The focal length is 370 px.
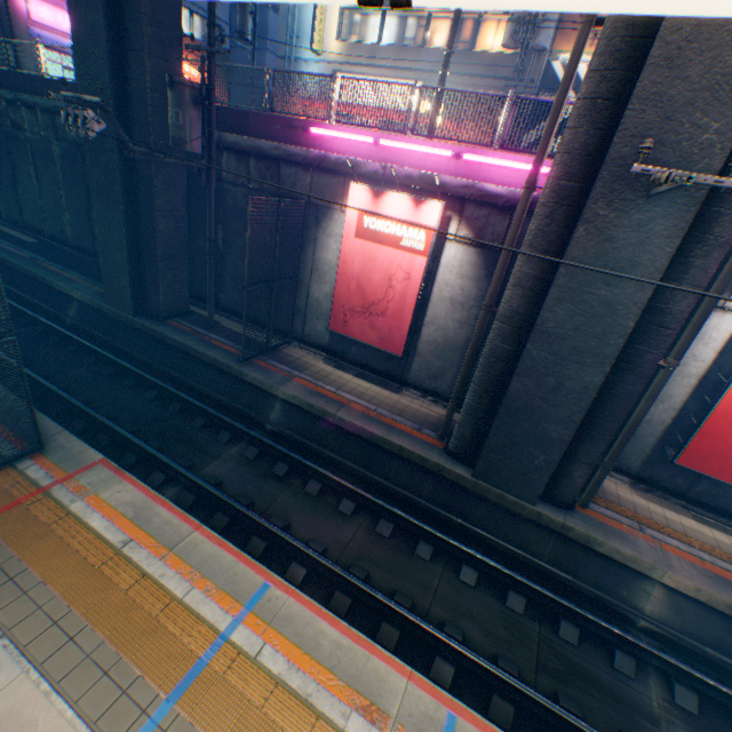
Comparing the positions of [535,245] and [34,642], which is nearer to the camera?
[34,642]

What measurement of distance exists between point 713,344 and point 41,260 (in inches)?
943

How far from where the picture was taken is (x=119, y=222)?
11750 millimetres

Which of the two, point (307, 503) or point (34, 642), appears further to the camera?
point (307, 503)

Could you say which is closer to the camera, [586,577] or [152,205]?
[586,577]

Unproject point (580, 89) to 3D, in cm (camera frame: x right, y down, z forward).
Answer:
(360, -464, 615)

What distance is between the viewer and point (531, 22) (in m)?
14.6

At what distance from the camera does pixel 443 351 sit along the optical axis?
36.4 ft

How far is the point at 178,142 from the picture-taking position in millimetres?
9773

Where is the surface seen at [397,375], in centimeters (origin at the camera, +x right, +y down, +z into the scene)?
(104, 32, 1209)

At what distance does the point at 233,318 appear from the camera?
569 inches

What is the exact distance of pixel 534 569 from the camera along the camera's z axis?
847cm

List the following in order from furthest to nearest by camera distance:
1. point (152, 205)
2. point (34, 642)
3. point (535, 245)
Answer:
point (152, 205) > point (535, 245) > point (34, 642)

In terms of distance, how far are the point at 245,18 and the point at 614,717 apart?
103 feet

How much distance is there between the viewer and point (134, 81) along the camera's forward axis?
33.3 ft

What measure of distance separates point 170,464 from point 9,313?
433 cm

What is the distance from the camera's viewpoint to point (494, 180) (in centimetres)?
930

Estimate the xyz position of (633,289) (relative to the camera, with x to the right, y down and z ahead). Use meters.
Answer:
(4.58, -1.30, 6.28)

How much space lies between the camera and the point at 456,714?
4734 mm

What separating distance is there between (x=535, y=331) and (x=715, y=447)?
524 cm

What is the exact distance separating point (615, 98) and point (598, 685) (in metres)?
9.97

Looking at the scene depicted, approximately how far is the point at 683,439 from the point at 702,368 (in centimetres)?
168

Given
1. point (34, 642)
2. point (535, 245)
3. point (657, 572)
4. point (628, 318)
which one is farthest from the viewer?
point (657, 572)
